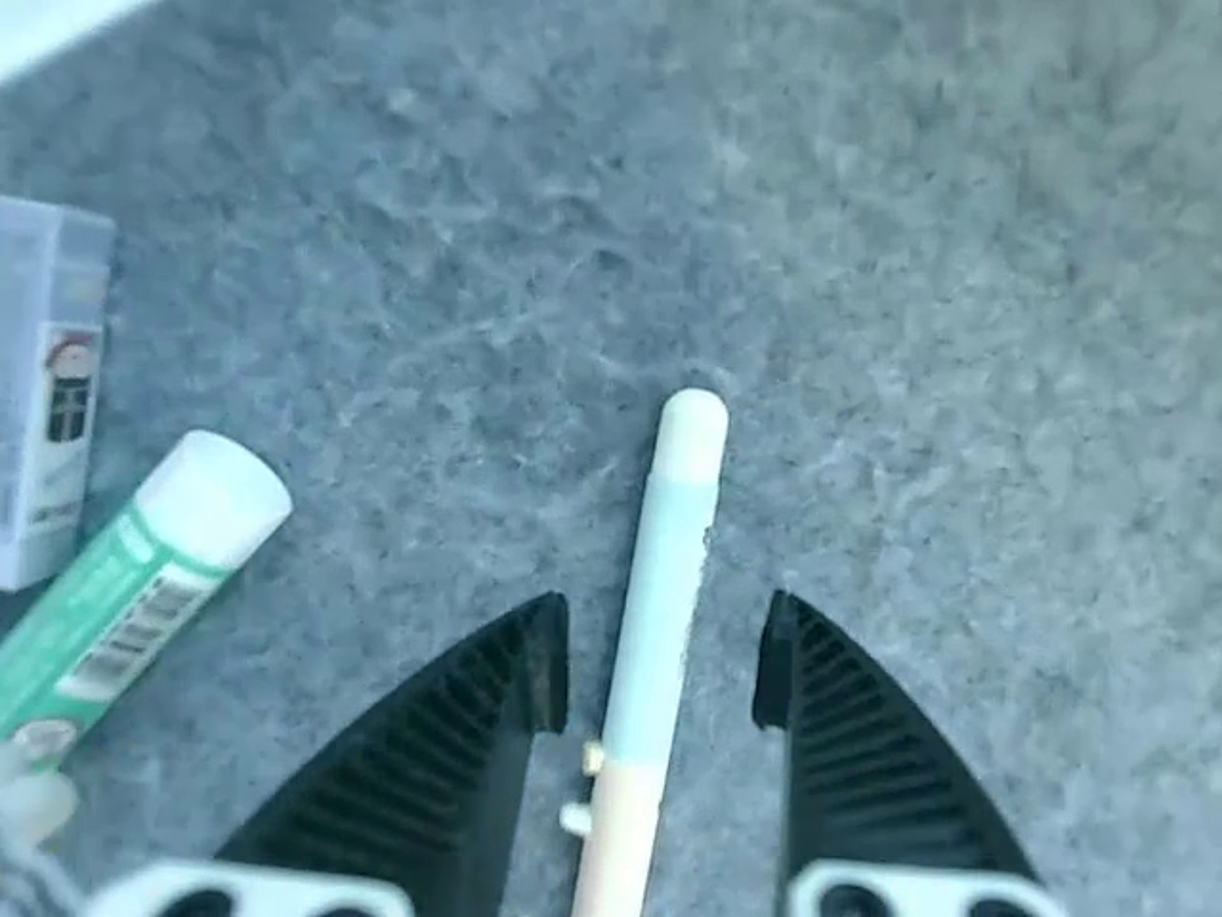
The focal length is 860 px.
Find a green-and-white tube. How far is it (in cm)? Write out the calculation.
Position in the image: (134, 575)
Endpoints: (80, 552), (172, 637)
Size in the image = sqrt((172 - 80)**2 + (637 - 552)**2) = 125 px
Physical size ~ 2.0 cm
Depth = focal length * physical size / size in the image = 860 * 2.0 / 125 = 13.8 cm
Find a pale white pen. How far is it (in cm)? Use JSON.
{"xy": [659, 575], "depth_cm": 15.0}
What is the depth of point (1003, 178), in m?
0.15
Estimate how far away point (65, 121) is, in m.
0.15
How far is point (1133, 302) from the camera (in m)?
0.16
